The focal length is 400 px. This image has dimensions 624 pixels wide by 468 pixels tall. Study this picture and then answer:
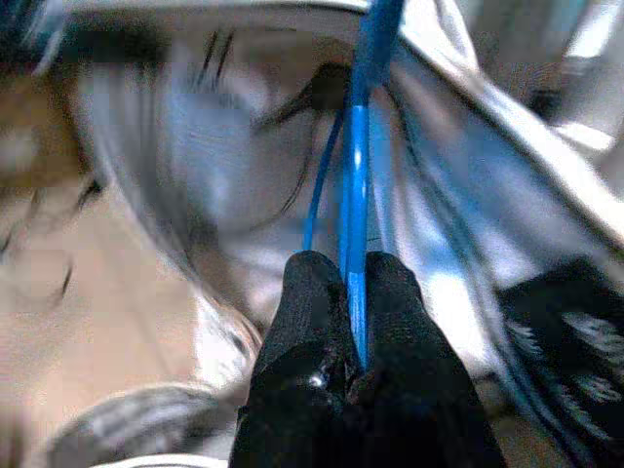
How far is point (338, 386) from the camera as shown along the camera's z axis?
60 millimetres

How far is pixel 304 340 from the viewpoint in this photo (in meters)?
0.064

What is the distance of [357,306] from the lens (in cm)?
7.0

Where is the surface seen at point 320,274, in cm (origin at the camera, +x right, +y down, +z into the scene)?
(0.1, 0.8, 7.6)

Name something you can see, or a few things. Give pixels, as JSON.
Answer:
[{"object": "blue wire hanger", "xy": [359, 146]}]

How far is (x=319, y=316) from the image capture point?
6.8 centimetres

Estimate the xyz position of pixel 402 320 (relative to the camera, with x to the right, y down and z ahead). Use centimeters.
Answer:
(1.5, 1.5, 6.7)

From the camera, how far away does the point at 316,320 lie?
67 millimetres

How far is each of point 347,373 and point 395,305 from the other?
0.016 m

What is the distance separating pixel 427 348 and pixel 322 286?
2.1 cm

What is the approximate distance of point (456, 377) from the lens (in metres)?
0.061

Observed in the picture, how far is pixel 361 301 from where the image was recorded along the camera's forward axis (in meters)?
0.072

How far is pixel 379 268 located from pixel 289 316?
22 millimetres

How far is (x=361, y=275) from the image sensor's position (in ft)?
0.250
